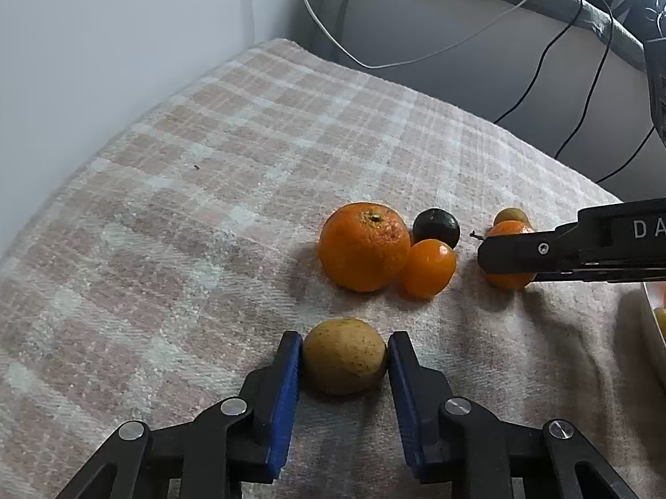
**What's the as-the-crow-flies distance from the plaid cloth located at (195,194) to the brown kiwi located at (345,355)?**
Around 11.3 centimetres.

**the brown kiwi located at (345,355), width**
Around 2.8 centimetres.

**Compute the depth of the plaid cloth located at (195,194) in camera coordinates.**
Around 16.2 centimetres.

**Need depth of the dark round fruit located at (436,227) from the camera.**
Around 17.3 centimetres.

**How far does the camera sit from the brown kiwi located at (345,355)?**
Around 10.6 centimetres.

